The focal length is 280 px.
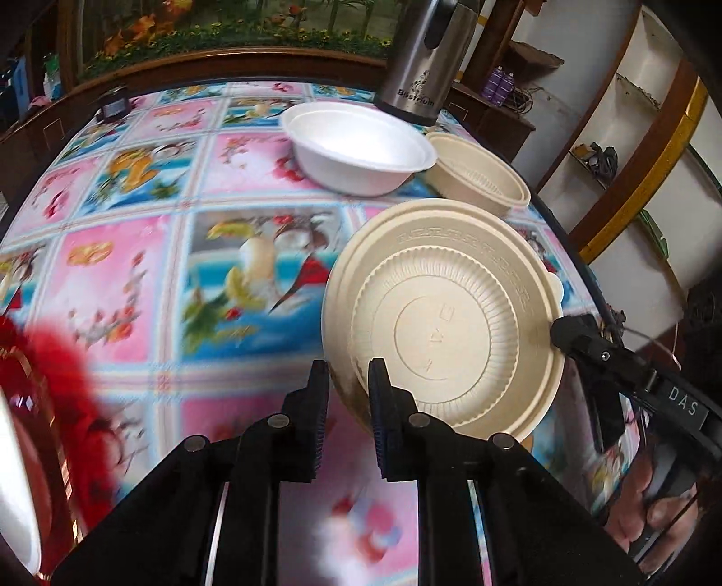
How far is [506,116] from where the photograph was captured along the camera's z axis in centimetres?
104.6

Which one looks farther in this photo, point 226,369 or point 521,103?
point 521,103

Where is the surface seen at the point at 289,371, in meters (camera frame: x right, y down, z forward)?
(-0.033, 0.044, 0.154)

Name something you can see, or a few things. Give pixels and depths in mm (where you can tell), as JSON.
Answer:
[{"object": "cream ribbed plate", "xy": [445, 325], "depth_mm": 162}, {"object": "cream bowl", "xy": [479, 180]}, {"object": "white bowl", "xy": [361, 149], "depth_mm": 283}, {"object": "steel thermos", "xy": [424, 59]}]

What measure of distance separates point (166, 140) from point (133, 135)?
80mm

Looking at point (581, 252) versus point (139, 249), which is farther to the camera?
point (581, 252)

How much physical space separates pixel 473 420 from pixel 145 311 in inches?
8.49

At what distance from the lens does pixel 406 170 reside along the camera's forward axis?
0.197 meters

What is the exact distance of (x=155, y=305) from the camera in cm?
15.3

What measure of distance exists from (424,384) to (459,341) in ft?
0.116

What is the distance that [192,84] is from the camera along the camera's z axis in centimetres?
36.4

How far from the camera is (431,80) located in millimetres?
350

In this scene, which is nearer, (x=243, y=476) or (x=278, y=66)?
(x=243, y=476)

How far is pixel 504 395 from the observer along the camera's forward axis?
14.1 centimetres

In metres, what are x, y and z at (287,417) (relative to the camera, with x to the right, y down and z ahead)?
(-0.019, 0.038, 0.079)

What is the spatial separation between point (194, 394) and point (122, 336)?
65 mm

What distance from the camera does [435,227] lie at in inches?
6.14

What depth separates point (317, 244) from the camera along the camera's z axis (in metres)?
0.209
